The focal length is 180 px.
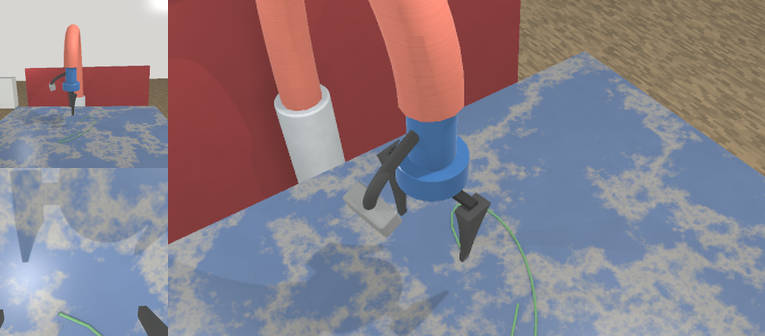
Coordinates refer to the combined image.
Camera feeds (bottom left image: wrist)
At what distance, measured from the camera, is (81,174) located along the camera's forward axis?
0.163 meters

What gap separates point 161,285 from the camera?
20.6 centimetres

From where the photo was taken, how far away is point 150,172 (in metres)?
0.171

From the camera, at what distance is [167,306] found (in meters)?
0.215

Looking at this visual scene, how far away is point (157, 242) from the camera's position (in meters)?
0.191

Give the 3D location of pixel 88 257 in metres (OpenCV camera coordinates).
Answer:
(0.004, 0.005, 0.185)

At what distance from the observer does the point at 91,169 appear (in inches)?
6.42

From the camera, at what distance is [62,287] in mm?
191

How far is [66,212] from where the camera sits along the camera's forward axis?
0.170 metres

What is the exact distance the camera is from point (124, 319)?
21.2cm
